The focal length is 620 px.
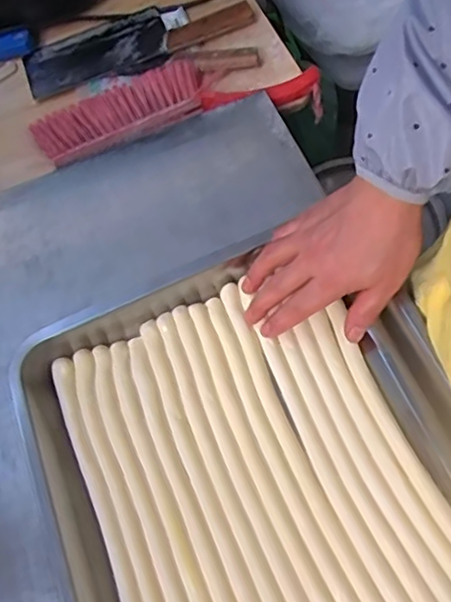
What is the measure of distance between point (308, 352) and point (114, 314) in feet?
0.584

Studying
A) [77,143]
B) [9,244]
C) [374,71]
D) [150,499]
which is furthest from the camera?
[77,143]

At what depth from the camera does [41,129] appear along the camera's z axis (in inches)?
27.28

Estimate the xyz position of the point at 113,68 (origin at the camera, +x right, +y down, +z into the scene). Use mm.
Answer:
(-143, -297, 765)

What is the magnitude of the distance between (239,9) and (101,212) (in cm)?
34.2

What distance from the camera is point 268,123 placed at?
67.3cm

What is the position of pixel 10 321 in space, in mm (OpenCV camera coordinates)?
(-201, 18, 591)

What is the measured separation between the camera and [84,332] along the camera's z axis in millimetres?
570

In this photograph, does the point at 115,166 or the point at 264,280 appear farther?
the point at 115,166

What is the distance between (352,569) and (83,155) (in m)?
0.489

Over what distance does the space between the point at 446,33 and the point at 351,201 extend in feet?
0.478

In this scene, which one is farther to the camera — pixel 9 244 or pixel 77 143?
pixel 77 143

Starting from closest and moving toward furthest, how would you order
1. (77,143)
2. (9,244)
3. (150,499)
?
1. (150,499)
2. (9,244)
3. (77,143)

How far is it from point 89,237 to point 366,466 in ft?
1.123

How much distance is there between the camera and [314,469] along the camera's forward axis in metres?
0.531

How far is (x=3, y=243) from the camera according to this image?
0.636 m

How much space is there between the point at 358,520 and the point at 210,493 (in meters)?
0.120

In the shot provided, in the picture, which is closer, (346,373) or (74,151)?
(346,373)

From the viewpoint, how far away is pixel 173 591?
1.650 feet

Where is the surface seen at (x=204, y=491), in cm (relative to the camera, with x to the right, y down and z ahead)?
(-1.7, 15.5, 53.1)

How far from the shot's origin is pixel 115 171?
26.57 inches

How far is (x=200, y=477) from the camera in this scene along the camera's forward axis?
0.535 meters

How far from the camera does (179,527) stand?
20.59 inches
